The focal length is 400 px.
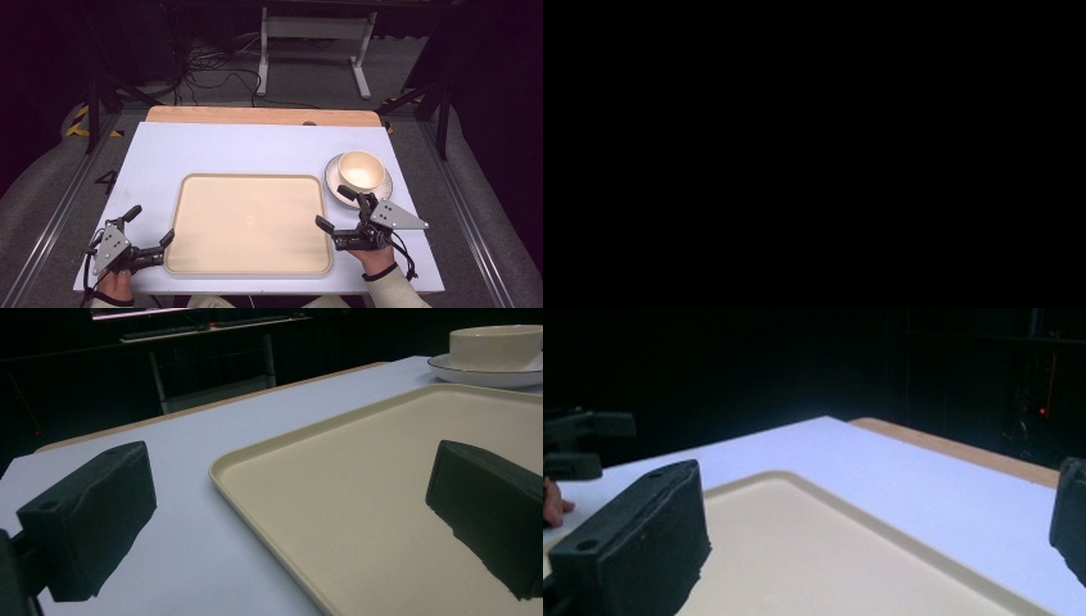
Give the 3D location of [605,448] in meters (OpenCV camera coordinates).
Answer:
(-0.545, -0.034, 1.073)

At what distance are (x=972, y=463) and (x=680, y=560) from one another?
481mm

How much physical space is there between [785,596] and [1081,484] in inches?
9.94

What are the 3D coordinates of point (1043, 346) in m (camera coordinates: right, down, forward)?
(0.663, -0.333, 1.092)

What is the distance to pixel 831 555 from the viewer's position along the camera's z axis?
343 millimetres

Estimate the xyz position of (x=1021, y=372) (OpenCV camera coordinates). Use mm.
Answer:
(987, -426, 1811)

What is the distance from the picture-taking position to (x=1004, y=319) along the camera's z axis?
138.1cm

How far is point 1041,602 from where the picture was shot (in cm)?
27.4

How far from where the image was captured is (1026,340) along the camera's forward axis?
3.697ft

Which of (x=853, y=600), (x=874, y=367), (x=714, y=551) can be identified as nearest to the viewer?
(x=853, y=600)

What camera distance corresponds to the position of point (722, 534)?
389 mm

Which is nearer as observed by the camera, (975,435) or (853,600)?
(853,600)

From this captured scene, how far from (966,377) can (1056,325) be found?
0.694 meters

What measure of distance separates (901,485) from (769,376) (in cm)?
92.3

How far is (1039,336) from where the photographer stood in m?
1.852

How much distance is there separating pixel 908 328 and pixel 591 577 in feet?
5.259

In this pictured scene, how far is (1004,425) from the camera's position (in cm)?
161.1

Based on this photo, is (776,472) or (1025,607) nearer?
(1025,607)

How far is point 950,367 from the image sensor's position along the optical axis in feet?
4.999

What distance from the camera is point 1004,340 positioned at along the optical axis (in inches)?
46.33

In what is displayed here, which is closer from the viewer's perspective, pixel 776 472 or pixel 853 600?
pixel 853 600

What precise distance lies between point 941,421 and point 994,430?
0.211 metres

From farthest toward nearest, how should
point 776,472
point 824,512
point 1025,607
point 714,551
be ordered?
point 776,472 → point 824,512 → point 714,551 → point 1025,607
